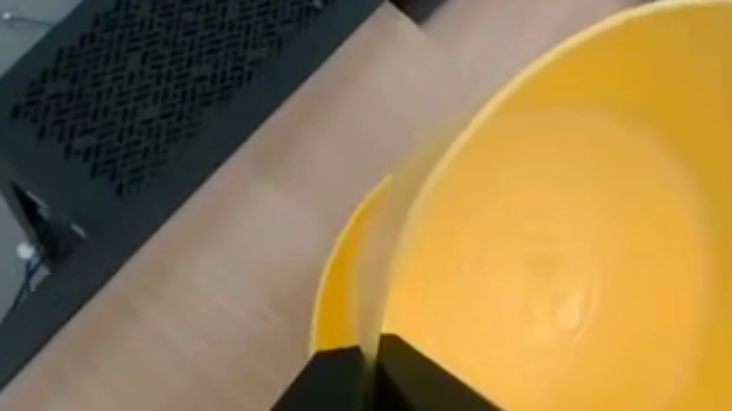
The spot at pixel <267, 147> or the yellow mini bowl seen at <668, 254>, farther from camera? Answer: The spot at pixel <267, 147> lies farther out.
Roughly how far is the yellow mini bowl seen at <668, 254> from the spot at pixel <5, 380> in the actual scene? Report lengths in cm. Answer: About 17 centimeters.
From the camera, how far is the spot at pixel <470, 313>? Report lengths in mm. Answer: Looks like 153 millimeters.
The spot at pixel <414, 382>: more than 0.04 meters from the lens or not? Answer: Yes
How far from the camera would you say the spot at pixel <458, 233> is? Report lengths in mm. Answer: The spot at pixel <458, 233> sits about 147 millimeters away.
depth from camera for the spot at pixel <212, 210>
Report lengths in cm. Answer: Close to 21 centimeters.
